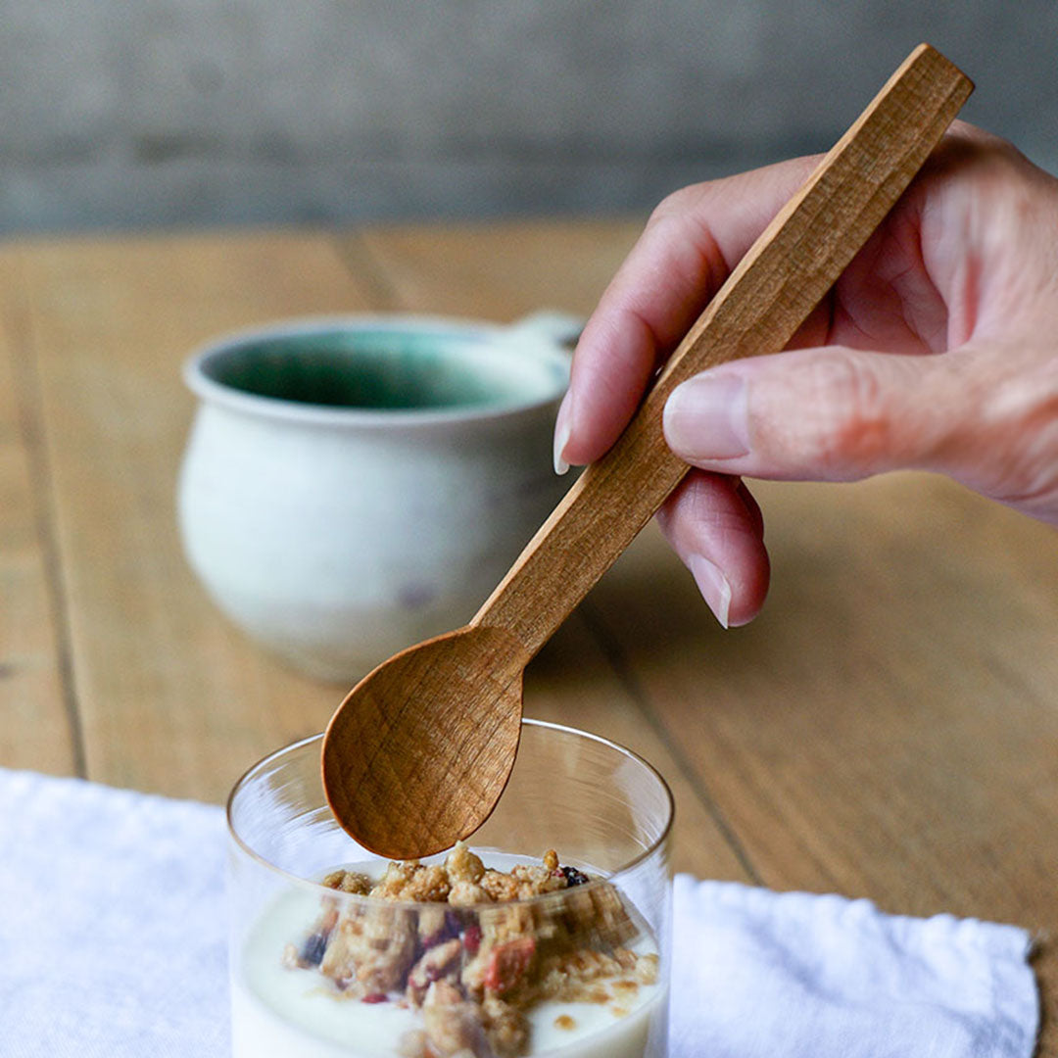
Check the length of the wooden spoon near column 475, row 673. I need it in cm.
Best guess, 16.8 centimeters.

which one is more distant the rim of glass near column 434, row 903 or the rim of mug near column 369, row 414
I'd go with the rim of mug.

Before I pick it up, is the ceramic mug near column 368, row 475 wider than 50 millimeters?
Yes.

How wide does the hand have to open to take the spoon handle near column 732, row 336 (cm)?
1.2 centimeters, roughly.

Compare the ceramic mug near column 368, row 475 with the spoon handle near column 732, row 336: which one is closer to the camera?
It looks like the spoon handle is nearer.

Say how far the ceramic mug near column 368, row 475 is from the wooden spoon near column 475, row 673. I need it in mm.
approx 106 millimeters

